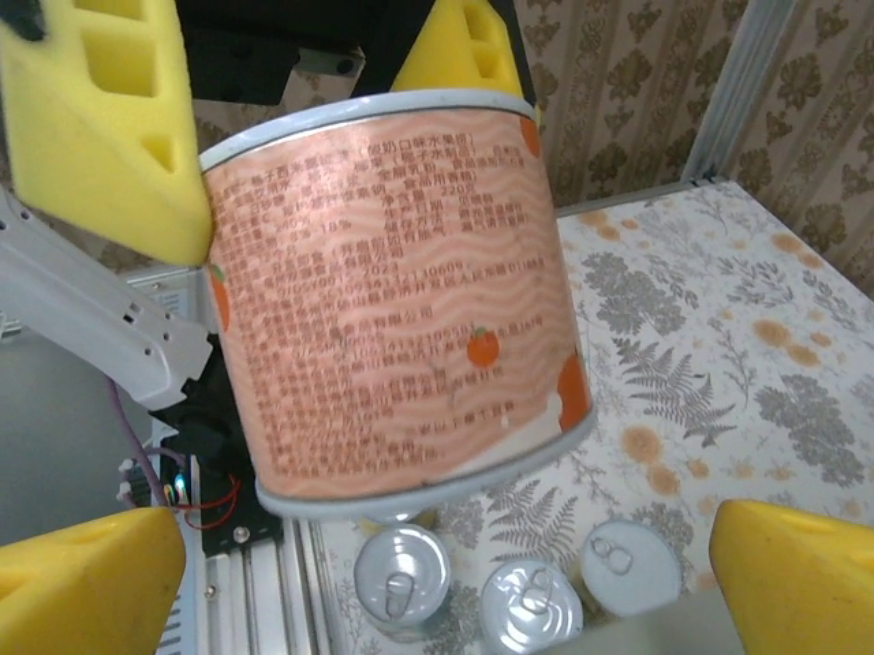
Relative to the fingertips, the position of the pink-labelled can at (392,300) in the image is higher.
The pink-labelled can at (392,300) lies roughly 1.7 inches from the fingertips.
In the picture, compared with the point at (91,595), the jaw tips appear higher.
